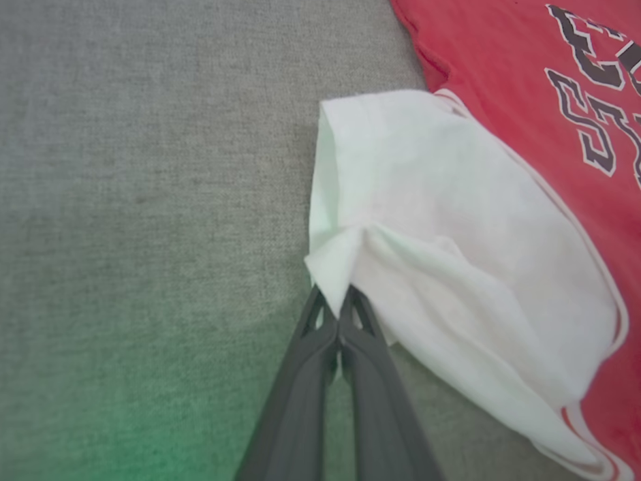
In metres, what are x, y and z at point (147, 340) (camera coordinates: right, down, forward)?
(-0.047, 0.027, 0.095)

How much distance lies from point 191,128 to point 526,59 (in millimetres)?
182

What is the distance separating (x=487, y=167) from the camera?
0.115 m

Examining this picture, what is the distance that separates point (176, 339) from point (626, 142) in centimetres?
24.1

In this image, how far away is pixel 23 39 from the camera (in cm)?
12.2

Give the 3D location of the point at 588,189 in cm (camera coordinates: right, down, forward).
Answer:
(12.8, -2.4, 14.8)

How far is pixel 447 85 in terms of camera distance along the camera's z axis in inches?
5.69

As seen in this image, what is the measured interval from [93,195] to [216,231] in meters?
0.038

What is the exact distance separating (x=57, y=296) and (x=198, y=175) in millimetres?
52

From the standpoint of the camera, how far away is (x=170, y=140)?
0.114m

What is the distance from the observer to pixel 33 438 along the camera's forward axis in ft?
0.277

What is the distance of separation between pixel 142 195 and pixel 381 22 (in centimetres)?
13.8

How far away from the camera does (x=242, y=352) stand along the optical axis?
98mm

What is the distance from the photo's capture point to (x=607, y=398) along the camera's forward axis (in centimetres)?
11.6

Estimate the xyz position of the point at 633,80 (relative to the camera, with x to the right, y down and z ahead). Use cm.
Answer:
(21.0, -10.8, 20.0)

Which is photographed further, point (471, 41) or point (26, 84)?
point (471, 41)

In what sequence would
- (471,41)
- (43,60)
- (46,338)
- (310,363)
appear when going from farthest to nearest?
(471,41), (43,60), (46,338), (310,363)

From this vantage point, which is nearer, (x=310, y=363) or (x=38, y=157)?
(x=310, y=363)

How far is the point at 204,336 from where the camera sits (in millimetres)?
98

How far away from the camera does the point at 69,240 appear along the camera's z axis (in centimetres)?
9.9

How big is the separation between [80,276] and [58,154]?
41 millimetres

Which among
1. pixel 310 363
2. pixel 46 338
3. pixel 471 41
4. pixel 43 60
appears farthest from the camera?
pixel 471 41
